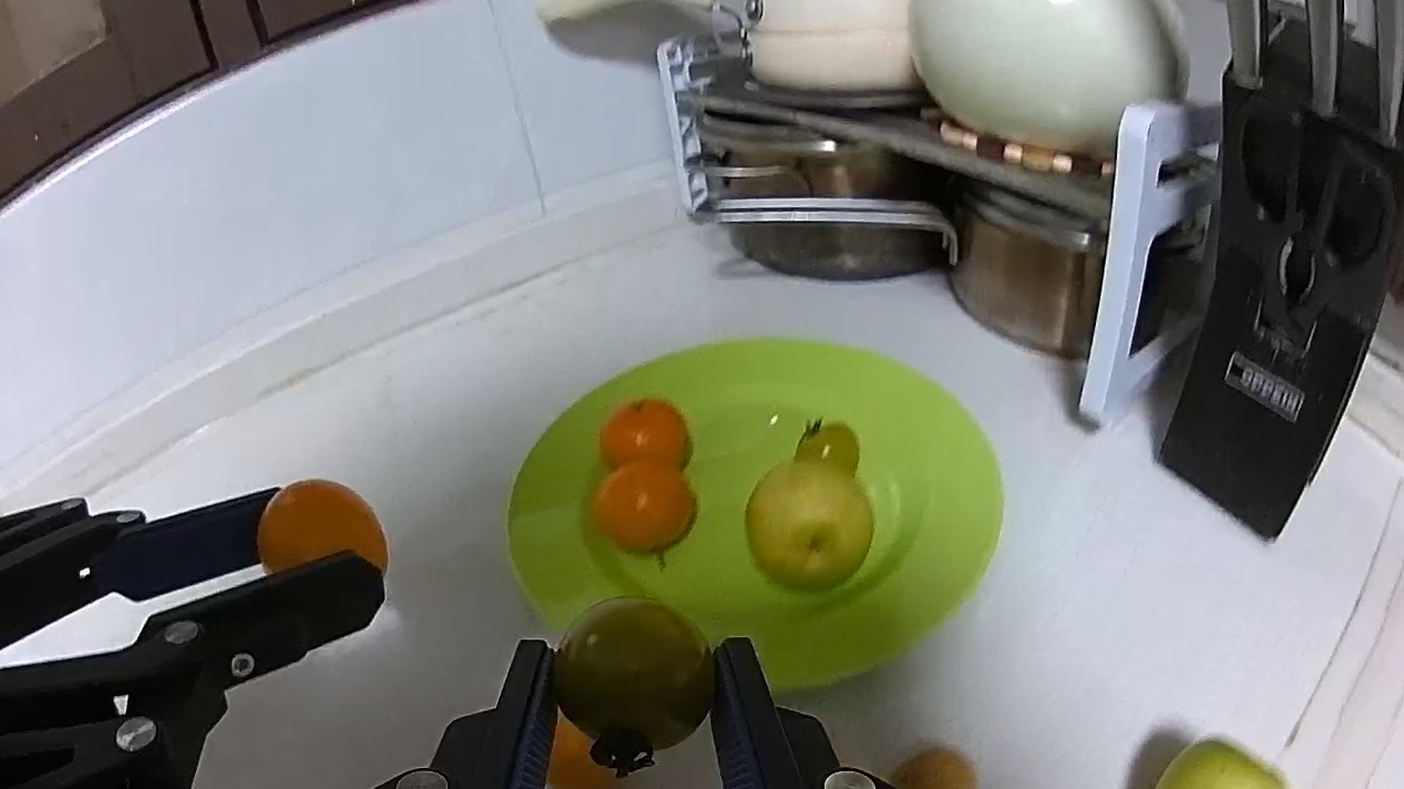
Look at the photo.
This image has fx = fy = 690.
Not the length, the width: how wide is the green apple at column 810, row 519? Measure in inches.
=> roughly 1.9in
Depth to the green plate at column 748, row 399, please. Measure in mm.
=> Around 364mm.
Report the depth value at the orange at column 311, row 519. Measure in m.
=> 0.148m.
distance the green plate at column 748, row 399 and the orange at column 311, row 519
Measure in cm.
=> I get 26.1cm.
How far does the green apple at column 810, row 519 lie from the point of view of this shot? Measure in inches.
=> Its depth is about 9.5in.
